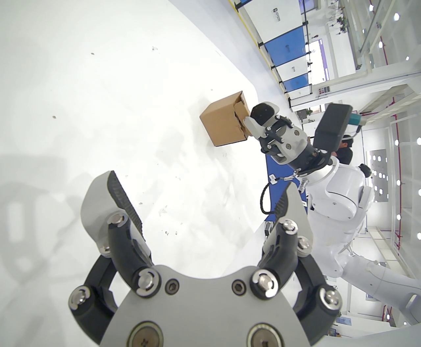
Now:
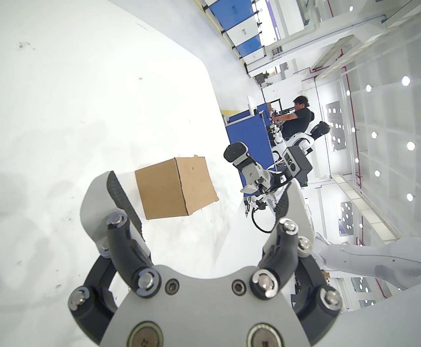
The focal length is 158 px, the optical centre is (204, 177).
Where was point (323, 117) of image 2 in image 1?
[366, 162]
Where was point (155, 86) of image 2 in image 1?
[217, 96]
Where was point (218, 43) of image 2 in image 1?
[267, 77]
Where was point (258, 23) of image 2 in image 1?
[309, 63]
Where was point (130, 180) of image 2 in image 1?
[190, 156]
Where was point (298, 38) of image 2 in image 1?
[348, 81]
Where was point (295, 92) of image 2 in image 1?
hidden
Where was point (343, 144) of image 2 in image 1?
[385, 196]
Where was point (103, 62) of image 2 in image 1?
[190, 71]
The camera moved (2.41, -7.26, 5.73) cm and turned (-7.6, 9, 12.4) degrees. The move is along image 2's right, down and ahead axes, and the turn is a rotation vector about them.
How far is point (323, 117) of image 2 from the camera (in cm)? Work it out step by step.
Same point in image 1: (366, 162)
Lens distortion: too large to triangulate
Estimated depth ~ 538.3 cm
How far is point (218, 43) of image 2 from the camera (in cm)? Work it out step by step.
Same point in image 1: (267, 77)
Lens distortion: too large to triangulate
Estimated depth ~ 359.5 cm
